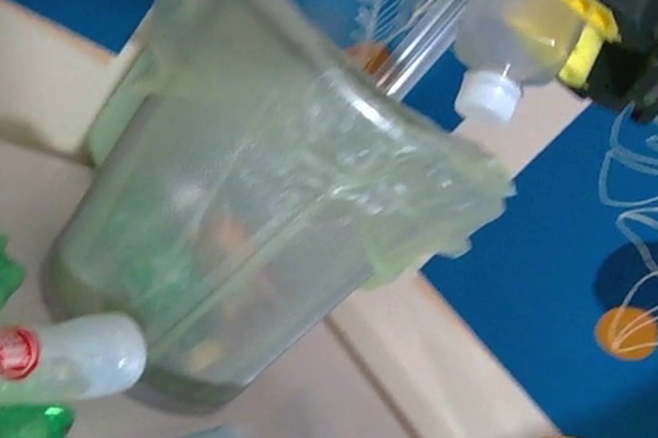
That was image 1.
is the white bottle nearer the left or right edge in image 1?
left
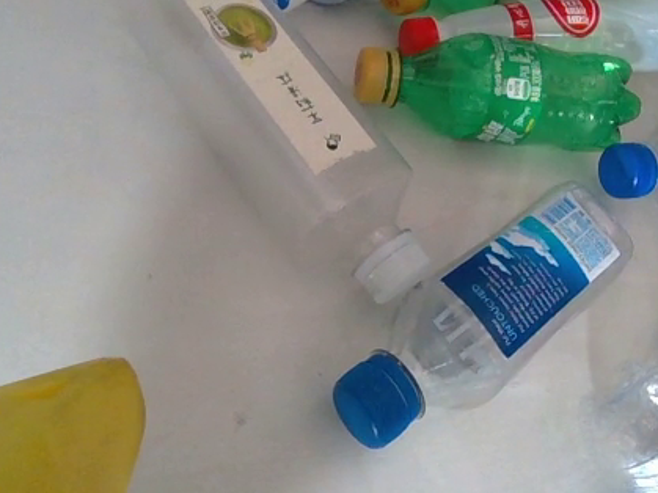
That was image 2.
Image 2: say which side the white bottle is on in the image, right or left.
right
